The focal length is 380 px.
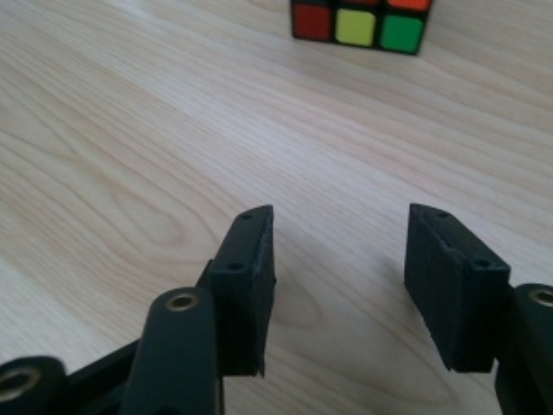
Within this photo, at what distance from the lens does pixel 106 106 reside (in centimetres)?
15.2

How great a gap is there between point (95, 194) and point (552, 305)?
131mm

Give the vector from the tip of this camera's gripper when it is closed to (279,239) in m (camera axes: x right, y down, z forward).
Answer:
(-0.018, 0.004, 0.008)

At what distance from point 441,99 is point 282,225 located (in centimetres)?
8.2

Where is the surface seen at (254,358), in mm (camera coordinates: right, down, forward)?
(-4, 28, 70)

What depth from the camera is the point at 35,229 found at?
0.417ft

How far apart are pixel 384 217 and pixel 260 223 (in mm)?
51

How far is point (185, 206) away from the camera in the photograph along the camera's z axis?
0.127 meters

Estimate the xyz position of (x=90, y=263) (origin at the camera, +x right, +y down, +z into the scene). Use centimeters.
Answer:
(-5.6, 1.7, 12.0)

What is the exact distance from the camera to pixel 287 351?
0.335ft

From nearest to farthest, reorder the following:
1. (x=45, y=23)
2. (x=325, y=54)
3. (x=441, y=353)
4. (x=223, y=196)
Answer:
(x=441, y=353) < (x=223, y=196) < (x=325, y=54) < (x=45, y=23)

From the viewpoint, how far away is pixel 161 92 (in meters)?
0.154

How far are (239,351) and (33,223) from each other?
9.4 cm

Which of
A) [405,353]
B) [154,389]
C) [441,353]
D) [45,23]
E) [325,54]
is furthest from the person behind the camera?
[45,23]

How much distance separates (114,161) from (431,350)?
120 mm

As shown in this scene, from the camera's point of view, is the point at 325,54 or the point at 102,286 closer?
the point at 102,286

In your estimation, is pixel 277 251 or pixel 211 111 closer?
pixel 277 251

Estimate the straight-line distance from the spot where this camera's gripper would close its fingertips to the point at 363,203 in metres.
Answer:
0.017

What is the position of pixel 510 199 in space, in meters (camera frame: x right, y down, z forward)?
(0.078, -0.003, 0.119)

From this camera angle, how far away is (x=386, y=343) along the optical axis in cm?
10.1

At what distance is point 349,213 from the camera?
121mm

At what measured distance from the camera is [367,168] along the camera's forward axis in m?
0.129

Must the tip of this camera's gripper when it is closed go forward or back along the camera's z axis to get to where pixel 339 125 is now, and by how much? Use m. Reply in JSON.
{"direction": "forward", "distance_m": 0.028}

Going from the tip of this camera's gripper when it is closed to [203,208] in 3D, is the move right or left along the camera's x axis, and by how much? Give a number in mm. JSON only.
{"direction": "left", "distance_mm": 42}

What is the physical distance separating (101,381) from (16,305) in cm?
7.1

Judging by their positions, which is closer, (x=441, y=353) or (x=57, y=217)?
(x=441, y=353)

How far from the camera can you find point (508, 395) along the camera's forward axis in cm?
6.2
